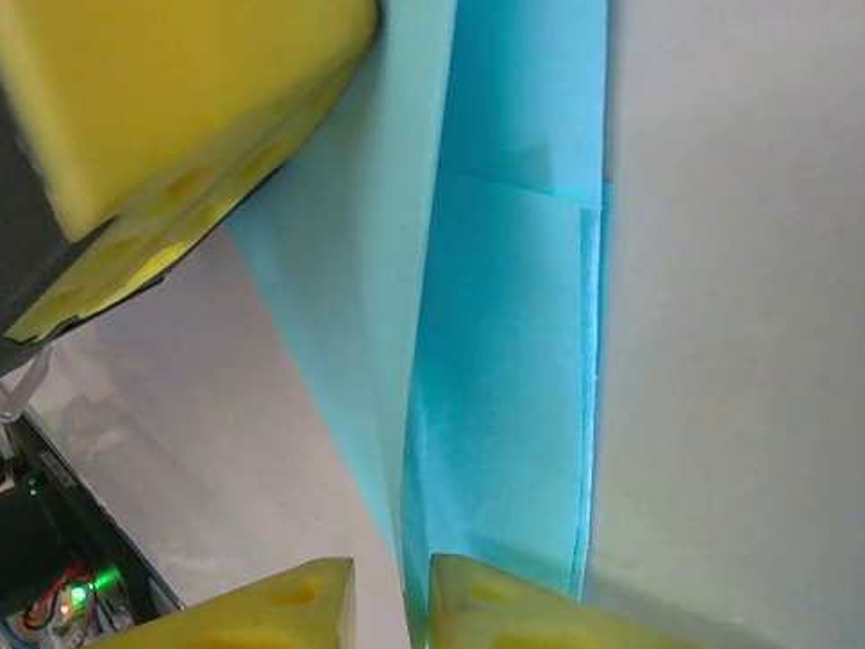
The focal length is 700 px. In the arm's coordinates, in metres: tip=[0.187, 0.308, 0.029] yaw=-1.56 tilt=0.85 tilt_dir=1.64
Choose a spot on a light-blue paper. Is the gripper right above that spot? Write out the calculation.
Light-blue paper: pixel (451, 370)
Where the gripper would land: (480, 530)
Error right in the image ≈ -0.008 m
Error up in the image ≈ 0.024 m
Image right, in the arm's axes = (cos(yaw), sin(yaw)) = (cos(-1.56), sin(-1.56)) = (0.011, -1.000)
Image up, in the arm's axes = (-sin(yaw), cos(yaw)) = (1.000, 0.011)
Move = error right · image right + error up · image up = -0.008 · (0.011, -1.000) + 0.024 · (1.000, 0.011) = (0.024, 0.008) m
Goal = tip + move = (0.187, 0.308) + (0.024, 0.008) = (0.211, 0.316) m
Distance to move = √(0.024² + 0.008²) = 0.025 m
Lined up (within 0.02 m)? 0.025 ≥ 0.02, so no
